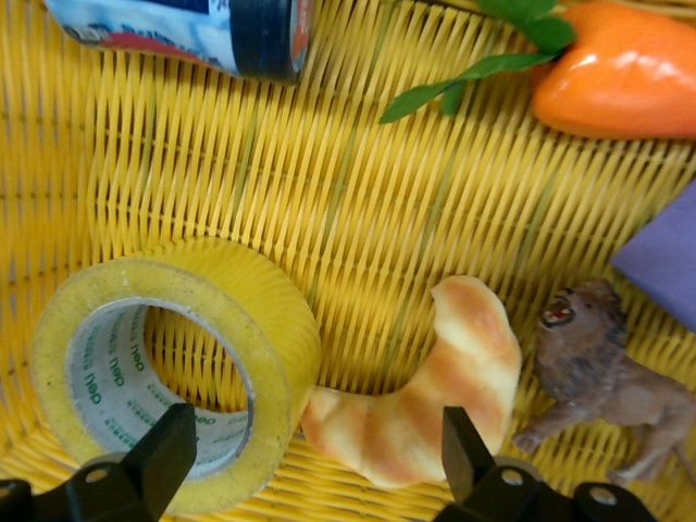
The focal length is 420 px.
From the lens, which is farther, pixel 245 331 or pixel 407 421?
pixel 407 421

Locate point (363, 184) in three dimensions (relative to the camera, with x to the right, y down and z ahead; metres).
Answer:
(0.006, -0.035, 0.187)

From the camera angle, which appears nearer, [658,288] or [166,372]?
[658,288]

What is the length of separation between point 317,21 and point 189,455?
0.17 m

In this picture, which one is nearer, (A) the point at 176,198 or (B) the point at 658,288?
(B) the point at 658,288

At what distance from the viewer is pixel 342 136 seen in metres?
0.18

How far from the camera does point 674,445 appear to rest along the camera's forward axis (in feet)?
0.61

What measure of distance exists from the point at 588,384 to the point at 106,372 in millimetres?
211

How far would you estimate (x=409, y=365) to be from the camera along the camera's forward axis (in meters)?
0.21

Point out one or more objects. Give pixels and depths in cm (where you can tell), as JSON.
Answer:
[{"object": "toy lion", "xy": [609, 381], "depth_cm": 17.5}, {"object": "tape", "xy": [174, 370], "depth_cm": 22.6}, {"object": "striped croissant", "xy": [435, 404]}]

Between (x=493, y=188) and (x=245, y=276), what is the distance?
0.11 m

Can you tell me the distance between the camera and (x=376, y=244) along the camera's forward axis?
0.20 meters

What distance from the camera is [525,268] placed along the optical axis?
19.3cm

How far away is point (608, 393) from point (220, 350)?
18.2 centimetres

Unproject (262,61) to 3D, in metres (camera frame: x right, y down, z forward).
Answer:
(-0.029, -0.067, 0.139)

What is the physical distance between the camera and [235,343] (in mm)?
152

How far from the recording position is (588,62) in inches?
5.34

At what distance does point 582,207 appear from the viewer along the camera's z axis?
0.603 ft
